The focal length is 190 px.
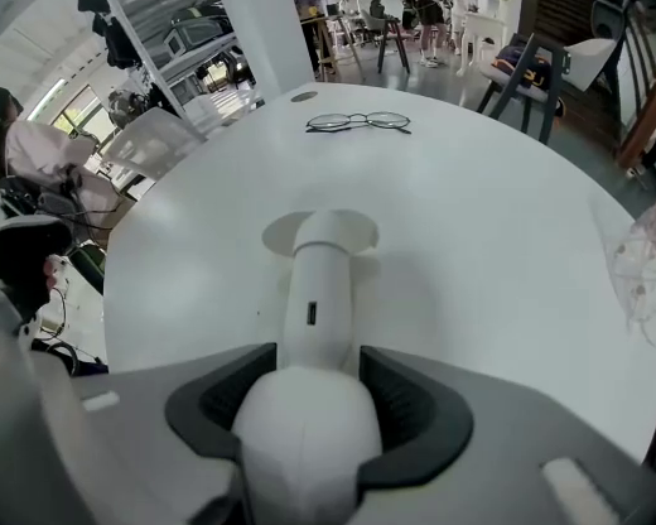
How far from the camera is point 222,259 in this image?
0.542 feet

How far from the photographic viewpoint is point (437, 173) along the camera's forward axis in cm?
16.2

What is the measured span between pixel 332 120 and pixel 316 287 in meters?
0.273

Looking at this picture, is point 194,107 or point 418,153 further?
point 194,107

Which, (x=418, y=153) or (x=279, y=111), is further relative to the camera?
(x=279, y=111)

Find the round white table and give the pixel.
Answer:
[506, 275]

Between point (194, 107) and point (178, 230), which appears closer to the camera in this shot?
point (178, 230)

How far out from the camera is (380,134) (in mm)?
205

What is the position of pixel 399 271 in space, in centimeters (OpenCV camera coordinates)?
(5.0, 0.7, 12.9)

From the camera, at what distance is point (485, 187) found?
14.5cm

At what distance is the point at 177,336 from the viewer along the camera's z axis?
138mm

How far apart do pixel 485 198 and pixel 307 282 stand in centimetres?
17.4

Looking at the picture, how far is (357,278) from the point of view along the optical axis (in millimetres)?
133

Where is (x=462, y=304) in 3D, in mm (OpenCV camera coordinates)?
(89, 29, 111)

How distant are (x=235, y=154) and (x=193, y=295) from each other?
22.9 centimetres

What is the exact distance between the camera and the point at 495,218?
13.0 cm

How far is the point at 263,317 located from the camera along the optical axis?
0.437ft

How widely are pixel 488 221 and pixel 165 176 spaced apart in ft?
1.708
